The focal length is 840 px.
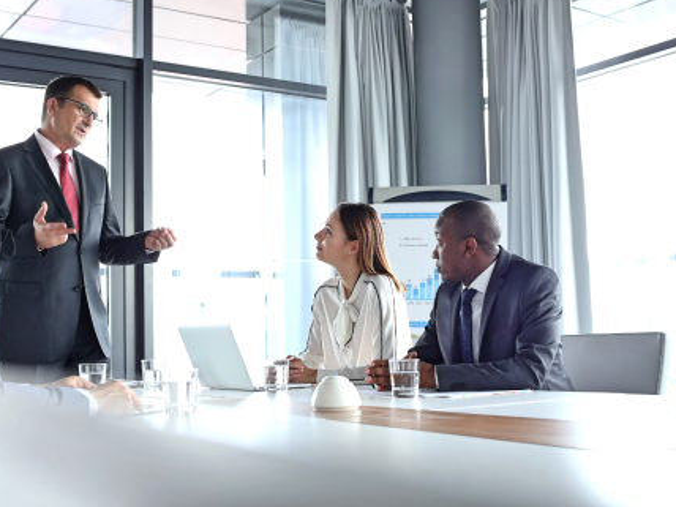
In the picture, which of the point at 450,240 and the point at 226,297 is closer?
the point at 450,240

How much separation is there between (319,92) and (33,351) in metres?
3.03

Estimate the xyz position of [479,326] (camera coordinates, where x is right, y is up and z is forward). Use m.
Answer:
(0.43, -0.22, 2.56)

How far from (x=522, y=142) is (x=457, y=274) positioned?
2.75 meters

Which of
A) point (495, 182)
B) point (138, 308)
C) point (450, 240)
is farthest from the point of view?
point (495, 182)

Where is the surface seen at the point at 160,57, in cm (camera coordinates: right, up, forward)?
(-104, 115, 488)

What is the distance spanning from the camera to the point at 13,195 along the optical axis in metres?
3.03

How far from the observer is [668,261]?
476 cm

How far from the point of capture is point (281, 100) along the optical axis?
5350mm

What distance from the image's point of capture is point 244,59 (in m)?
5.19

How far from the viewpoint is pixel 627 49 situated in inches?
199

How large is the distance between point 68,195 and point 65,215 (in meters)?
0.11

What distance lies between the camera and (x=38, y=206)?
3.06 m

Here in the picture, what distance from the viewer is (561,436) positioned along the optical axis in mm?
1140

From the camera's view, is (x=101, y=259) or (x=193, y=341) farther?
(x=101, y=259)

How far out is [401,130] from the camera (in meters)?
5.56

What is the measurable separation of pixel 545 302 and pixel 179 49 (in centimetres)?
324

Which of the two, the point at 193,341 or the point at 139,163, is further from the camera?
the point at 139,163

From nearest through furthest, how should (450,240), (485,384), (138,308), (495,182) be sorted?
(485,384) < (450,240) < (138,308) < (495,182)

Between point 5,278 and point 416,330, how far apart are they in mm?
2670

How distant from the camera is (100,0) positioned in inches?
186

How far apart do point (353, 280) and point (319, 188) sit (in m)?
2.12

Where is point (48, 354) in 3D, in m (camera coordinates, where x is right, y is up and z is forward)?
(-1.03, -0.36, 2.97)
